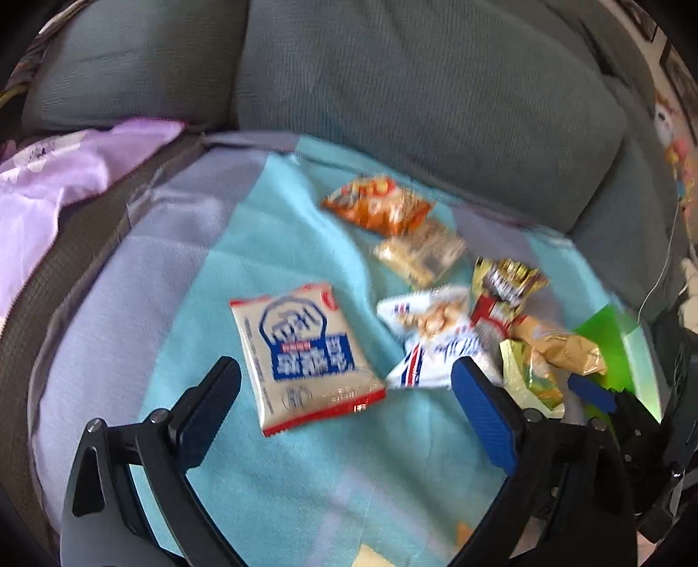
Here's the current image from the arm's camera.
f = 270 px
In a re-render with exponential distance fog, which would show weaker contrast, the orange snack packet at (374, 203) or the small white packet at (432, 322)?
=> the orange snack packet
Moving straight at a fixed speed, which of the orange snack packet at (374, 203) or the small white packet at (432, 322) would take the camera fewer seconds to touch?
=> the small white packet
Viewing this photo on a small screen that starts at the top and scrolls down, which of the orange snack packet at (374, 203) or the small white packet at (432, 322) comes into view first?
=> the orange snack packet
